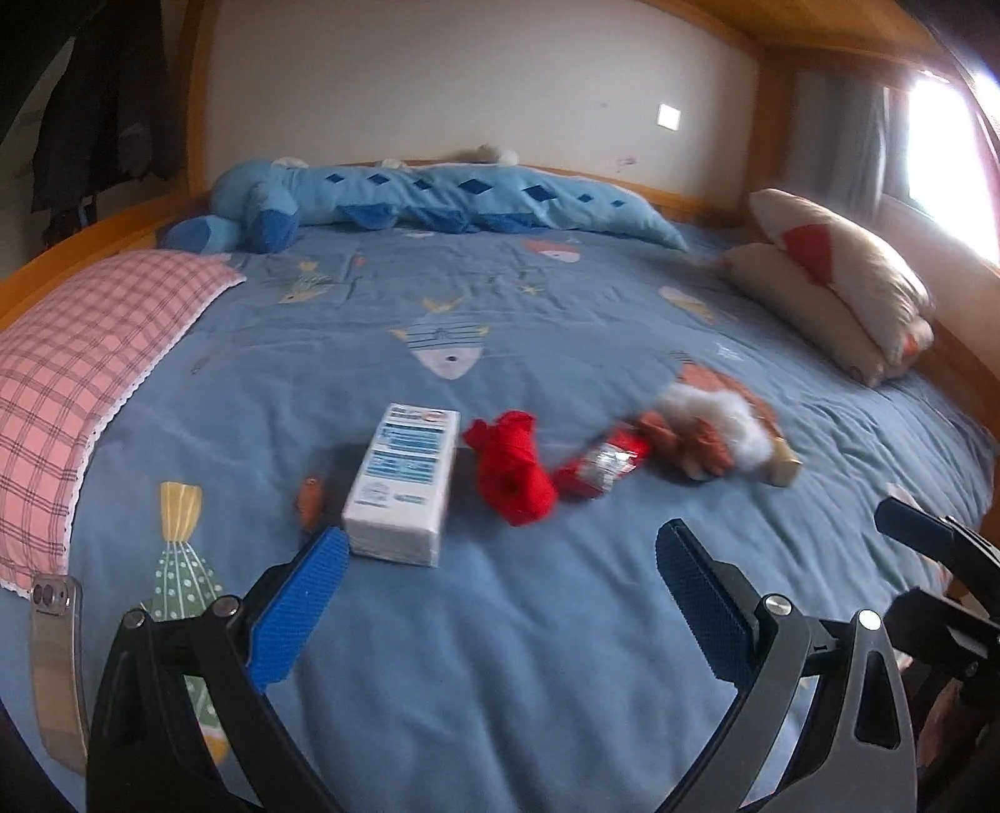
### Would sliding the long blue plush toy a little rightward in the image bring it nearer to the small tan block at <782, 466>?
yes

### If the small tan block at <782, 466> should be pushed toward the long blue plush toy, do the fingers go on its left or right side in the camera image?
right

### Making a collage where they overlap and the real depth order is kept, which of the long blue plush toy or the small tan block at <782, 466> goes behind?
the long blue plush toy

